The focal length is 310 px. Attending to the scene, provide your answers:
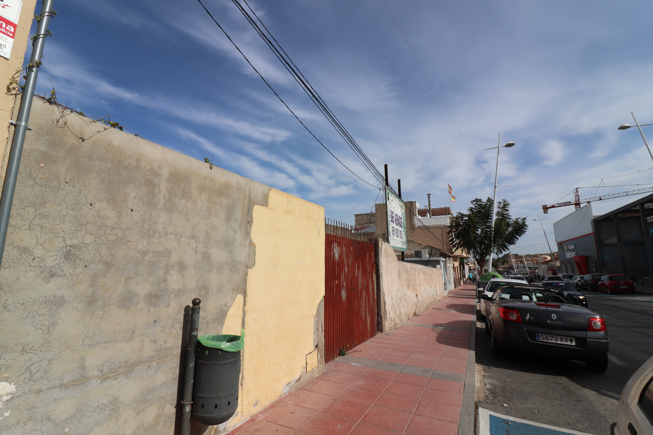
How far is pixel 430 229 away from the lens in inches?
1489

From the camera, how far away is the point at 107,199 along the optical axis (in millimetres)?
2367

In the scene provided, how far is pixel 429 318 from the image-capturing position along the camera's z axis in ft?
38.5

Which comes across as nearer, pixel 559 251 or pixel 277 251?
pixel 277 251

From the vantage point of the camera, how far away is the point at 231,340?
3.10 meters

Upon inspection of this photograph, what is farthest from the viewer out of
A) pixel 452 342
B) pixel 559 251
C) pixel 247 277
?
pixel 559 251

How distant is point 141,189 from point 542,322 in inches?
242

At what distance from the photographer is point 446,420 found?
11.9ft

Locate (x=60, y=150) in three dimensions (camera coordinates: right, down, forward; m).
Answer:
(-1.81, -0.46, 2.14)

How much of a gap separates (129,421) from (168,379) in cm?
38

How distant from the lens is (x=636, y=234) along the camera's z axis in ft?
111

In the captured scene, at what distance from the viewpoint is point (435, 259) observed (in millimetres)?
25547

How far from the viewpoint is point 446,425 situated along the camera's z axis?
3.51 meters

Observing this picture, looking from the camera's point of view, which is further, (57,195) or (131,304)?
(131,304)

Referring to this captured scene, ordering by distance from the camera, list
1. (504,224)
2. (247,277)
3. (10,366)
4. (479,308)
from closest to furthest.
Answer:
1. (10,366)
2. (247,277)
3. (479,308)
4. (504,224)

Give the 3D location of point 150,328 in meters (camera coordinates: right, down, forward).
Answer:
(-1.45, 0.92, 2.60)

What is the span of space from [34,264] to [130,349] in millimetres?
925

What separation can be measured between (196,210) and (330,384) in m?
3.26

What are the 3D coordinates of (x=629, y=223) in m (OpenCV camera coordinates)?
(33.40, 0.66, 34.72)

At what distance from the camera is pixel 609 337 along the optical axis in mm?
8234

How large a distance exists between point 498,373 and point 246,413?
173 inches

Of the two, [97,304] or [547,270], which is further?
[547,270]

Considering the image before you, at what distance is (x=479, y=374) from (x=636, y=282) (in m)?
37.4
